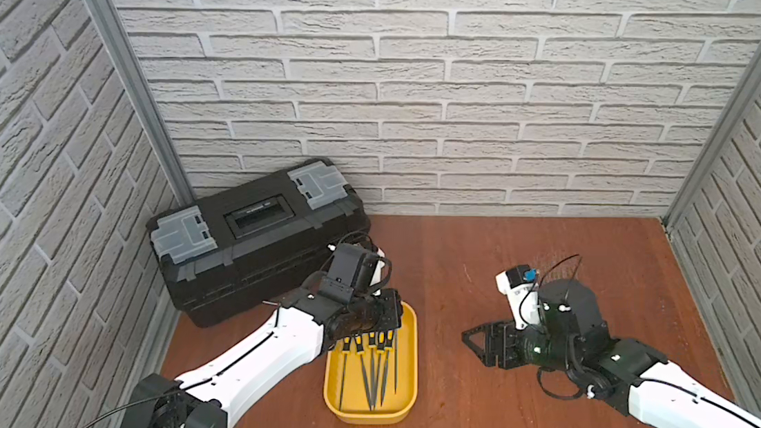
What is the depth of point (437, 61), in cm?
96.5
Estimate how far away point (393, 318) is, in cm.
78.4
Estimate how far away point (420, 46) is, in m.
0.94
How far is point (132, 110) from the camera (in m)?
1.00
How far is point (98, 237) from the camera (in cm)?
88.6
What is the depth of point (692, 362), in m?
0.99
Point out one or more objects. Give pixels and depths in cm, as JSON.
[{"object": "black plastic toolbox", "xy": [217, 253], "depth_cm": 93.3}]
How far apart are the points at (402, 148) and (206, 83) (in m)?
0.42
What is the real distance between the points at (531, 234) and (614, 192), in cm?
22.3
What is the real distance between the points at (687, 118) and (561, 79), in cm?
29.7
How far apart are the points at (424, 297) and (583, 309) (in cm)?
50.8
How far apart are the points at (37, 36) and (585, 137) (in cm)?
100.5
